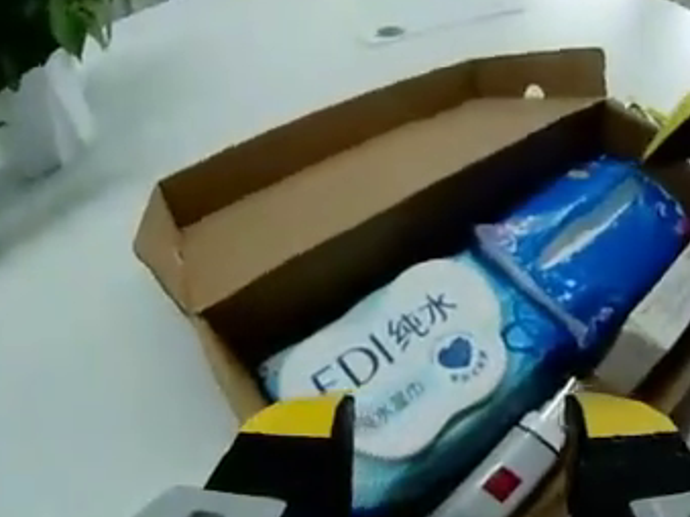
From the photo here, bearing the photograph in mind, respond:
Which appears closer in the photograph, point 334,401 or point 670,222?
point 334,401

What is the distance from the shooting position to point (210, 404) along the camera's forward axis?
0.25 metres

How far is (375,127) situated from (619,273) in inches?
9.06

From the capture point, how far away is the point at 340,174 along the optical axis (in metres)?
0.29

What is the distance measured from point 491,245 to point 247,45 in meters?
0.50

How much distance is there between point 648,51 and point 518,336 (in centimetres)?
55.5

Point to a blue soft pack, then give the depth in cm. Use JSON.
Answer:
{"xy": [593, 241], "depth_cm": 21.2}

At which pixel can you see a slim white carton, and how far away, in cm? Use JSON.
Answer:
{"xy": [664, 312], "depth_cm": 17.1}

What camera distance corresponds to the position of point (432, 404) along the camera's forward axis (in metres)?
0.17

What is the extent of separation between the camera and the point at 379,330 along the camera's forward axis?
0.20 m

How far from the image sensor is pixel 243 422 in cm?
15.0

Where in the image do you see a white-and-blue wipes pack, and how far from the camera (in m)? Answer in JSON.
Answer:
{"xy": [410, 373], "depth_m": 0.183}

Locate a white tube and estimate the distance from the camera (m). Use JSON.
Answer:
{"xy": [491, 485], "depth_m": 0.173}

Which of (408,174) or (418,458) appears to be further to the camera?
(408,174)

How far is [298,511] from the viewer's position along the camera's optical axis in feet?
0.23

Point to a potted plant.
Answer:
[3,7]

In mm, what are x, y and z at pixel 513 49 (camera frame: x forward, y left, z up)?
(476, -207, 268)

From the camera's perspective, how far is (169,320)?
0.29 meters

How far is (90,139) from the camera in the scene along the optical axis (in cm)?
47.0

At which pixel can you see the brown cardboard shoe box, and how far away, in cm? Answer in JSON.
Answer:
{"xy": [369, 180], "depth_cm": 25.6}

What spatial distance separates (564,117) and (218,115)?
1.175 feet

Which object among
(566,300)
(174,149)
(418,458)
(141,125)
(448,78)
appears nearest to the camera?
(418,458)

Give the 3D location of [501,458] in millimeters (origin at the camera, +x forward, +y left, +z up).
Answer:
(180, -68, -97)
